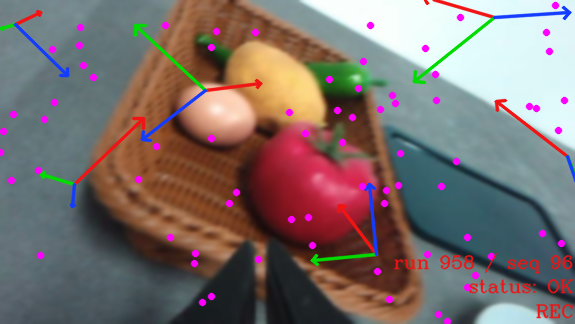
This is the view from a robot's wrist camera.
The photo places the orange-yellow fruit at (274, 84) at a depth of 35.2 centimeters.
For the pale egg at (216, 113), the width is 5.8 centimeters.
